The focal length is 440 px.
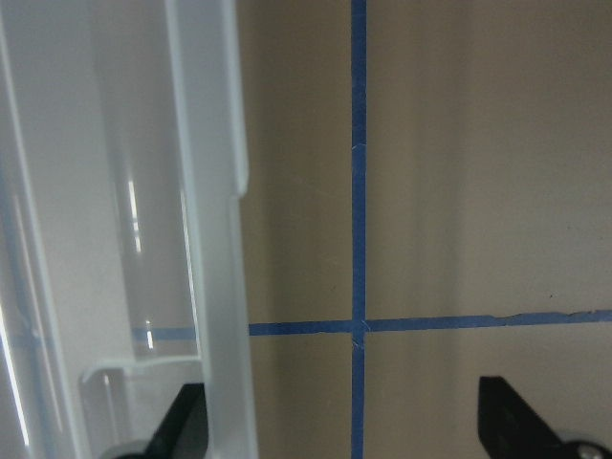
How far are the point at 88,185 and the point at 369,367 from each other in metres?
0.250

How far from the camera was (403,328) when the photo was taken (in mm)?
347

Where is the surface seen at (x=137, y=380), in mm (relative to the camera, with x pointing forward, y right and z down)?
(347, -133, 117)

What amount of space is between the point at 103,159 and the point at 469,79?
0.257 metres

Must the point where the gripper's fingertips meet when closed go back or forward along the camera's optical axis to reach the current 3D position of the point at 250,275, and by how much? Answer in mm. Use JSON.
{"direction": "forward", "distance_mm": 171}

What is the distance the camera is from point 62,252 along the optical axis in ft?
1.051

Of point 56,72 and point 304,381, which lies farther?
point 304,381

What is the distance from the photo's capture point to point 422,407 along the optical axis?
36.4cm

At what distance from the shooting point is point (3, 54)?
0.288 metres

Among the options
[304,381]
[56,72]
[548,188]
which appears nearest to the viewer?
[56,72]

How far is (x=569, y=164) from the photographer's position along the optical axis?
322mm

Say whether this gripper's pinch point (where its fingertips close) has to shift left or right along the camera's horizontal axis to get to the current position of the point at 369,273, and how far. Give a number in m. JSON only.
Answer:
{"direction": "right", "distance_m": 0.035}

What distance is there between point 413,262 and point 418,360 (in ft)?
0.268

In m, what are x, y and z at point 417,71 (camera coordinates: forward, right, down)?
(0.303, 0.074, -0.108)

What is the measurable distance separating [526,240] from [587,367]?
0.415 ft

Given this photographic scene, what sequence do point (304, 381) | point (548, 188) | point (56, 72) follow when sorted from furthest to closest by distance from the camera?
point (304, 381), point (548, 188), point (56, 72)

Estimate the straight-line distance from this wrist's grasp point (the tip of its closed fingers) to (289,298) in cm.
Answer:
17.9

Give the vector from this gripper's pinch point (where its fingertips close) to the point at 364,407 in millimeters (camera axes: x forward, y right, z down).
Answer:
(201, 34, 87)

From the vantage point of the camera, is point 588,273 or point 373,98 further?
point 588,273

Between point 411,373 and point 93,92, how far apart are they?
312 millimetres

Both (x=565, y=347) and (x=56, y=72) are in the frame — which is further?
(x=565, y=347)

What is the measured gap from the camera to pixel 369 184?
319 mm

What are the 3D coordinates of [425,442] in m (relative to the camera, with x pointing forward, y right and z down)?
(0.372, 0.098, 0.178)

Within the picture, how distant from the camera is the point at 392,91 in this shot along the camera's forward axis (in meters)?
0.305

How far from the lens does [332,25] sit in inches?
11.56

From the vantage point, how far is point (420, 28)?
11.66 inches

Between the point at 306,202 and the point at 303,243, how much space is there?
0.031m
